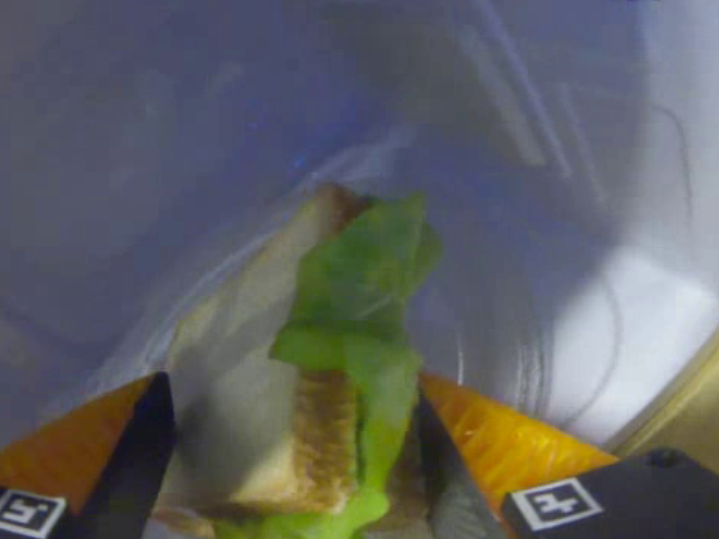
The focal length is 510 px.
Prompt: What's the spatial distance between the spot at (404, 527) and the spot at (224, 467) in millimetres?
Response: about 48 millimeters

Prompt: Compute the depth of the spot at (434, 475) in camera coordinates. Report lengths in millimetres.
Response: about 108 millimeters

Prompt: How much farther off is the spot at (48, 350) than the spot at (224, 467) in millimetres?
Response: about 131 millimeters

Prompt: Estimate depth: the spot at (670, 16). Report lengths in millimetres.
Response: about 67 millimeters

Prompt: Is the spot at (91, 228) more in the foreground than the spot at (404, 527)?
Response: nope

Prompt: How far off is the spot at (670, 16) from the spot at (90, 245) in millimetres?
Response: about 257 millimeters

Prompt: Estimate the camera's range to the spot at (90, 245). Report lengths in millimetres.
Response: about 226 millimeters

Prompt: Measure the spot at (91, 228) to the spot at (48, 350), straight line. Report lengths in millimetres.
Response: about 89 millimeters

